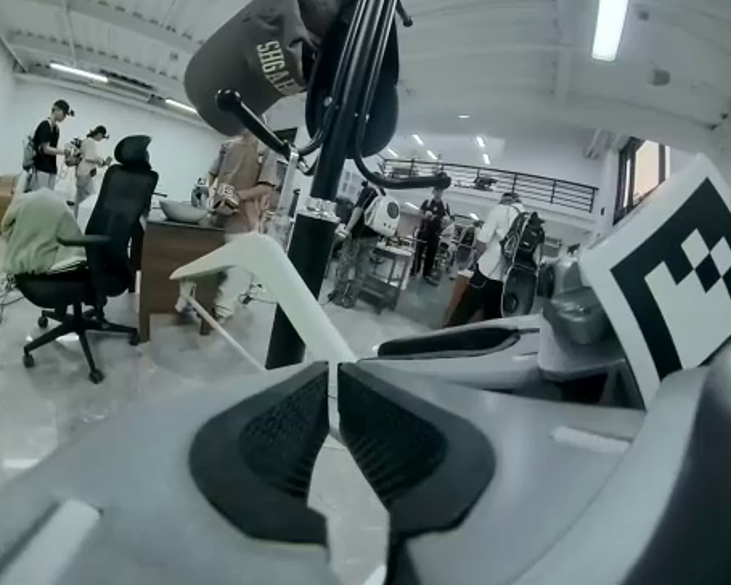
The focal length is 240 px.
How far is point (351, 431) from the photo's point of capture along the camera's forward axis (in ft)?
0.352

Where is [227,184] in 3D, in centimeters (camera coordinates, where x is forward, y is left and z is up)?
(132.3, 90.3, 69.2)

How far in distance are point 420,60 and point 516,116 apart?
149.6 centimetres

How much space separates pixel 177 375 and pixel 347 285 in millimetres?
2092

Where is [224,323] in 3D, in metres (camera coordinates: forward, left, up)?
(1.756, 1.108, -0.283)

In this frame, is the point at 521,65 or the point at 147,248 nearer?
the point at 147,248

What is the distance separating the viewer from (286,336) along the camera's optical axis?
291mm

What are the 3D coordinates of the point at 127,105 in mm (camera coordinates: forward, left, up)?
(2443, 4536, 3412)

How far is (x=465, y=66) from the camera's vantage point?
183.9 cm

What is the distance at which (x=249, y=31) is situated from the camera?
14.9 cm

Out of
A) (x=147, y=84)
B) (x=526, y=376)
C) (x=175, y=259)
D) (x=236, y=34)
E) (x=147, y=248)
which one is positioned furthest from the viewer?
(x=147, y=84)

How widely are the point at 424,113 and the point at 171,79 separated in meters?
4.714

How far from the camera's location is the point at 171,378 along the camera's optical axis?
106.3 centimetres

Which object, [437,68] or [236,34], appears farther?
[437,68]

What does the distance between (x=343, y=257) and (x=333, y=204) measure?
99.08 inches

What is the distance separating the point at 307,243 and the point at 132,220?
4.201 ft

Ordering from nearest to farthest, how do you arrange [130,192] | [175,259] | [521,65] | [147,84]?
[130,192] → [175,259] → [521,65] → [147,84]

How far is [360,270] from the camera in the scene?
2.914m

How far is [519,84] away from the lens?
181.6 cm

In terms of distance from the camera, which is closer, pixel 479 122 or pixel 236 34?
pixel 236 34

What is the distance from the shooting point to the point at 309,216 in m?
0.255

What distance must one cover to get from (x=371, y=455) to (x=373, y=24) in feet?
1.342

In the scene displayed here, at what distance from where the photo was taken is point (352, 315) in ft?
9.189
